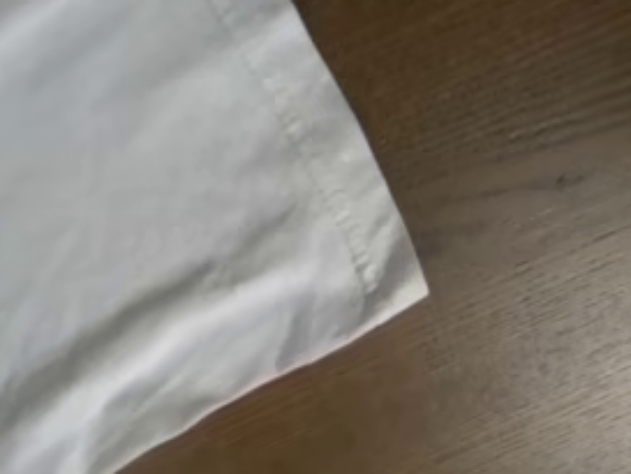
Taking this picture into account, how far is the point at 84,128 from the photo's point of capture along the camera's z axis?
0.732 ft

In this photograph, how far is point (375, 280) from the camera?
0.808 ft

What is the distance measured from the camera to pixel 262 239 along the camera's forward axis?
23.8 centimetres

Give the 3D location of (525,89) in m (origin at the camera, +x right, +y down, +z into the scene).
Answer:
(0.065, -0.046, 0.239)

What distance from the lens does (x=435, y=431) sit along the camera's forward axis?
26.4 centimetres

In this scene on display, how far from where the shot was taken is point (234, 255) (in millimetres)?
238

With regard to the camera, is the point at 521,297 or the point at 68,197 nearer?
the point at 68,197

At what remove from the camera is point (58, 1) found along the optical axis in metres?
0.21

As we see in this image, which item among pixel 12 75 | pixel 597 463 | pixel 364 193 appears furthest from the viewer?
pixel 597 463

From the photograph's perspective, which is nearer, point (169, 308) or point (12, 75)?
point (12, 75)

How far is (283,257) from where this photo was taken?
241 mm

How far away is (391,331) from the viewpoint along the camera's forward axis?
252 millimetres

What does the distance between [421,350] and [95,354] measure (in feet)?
0.36

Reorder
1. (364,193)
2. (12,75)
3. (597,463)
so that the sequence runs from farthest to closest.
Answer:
1. (597,463)
2. (364,193)
3. (12,75)

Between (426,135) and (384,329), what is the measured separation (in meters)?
0.07

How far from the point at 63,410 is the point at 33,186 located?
76mm

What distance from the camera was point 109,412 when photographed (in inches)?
9.67

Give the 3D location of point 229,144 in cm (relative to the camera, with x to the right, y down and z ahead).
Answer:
(-2.6, -2.8, 23.0)

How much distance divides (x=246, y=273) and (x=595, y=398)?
13.3 centimetres

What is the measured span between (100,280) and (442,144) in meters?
0.12

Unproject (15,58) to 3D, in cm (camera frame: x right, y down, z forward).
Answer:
(-8.8, -5.2, 21.6)

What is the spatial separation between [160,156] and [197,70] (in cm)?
2.8

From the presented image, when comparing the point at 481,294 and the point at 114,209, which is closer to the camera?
the point at 114,209
